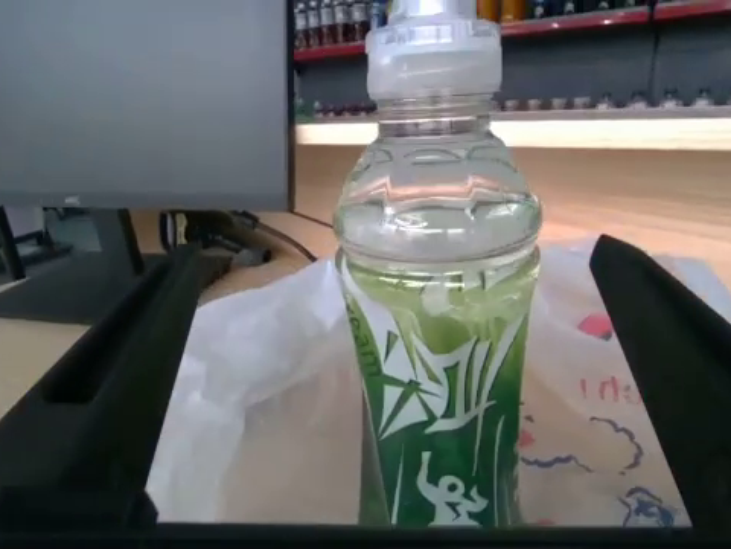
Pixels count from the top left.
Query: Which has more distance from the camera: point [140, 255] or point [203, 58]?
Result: point [140, 255]
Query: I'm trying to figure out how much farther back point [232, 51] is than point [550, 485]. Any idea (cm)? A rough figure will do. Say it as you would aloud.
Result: twenty-two centimetres
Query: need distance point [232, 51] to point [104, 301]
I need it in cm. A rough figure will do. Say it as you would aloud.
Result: thirty-one centimetres
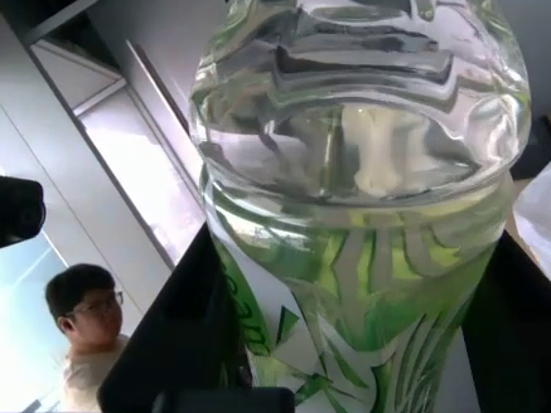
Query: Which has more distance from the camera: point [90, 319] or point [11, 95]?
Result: point [11, 95]
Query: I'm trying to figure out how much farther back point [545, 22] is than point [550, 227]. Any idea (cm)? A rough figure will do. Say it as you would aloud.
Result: thirty-two centimetres
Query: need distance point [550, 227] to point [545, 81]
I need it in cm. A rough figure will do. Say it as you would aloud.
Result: fifty-three centimetres
